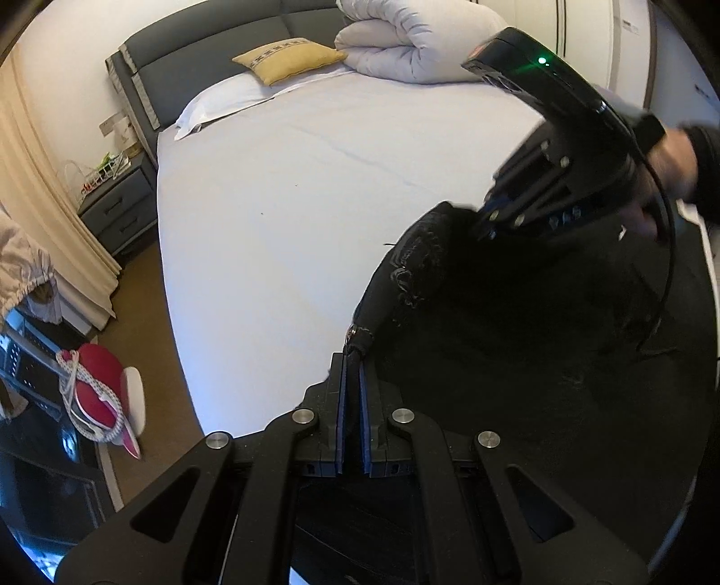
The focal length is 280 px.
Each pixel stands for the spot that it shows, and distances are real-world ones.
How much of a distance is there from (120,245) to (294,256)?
4.873 ft

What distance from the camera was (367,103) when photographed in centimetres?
71.4

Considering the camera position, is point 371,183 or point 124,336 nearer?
point 371,183

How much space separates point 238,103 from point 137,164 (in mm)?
635

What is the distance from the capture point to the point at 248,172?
1.790 feet

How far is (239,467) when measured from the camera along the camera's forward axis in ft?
0.191

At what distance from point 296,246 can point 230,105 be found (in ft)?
3.184

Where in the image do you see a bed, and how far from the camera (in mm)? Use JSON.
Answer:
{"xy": [314, 189], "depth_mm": 461}

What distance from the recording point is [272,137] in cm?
65.3

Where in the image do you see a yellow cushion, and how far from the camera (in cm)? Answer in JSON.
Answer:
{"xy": [288, 60], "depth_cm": 88.6}

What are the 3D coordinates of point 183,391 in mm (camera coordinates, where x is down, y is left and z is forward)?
(386, 651, 882)

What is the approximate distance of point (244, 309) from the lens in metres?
0.325

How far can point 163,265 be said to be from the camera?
1.325ft

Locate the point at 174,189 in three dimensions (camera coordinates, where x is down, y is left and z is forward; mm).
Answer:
(-261, 460, 581)

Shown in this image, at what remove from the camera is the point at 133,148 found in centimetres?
104.5

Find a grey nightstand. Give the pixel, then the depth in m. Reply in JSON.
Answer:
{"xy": [119, 203], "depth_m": 1.001}

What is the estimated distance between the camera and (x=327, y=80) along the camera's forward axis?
0.991m

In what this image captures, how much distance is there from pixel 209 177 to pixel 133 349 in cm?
97.0

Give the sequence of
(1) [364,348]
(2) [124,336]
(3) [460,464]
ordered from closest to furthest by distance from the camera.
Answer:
(3) [460,464]
(1) [364,348]
(2) [124,336]
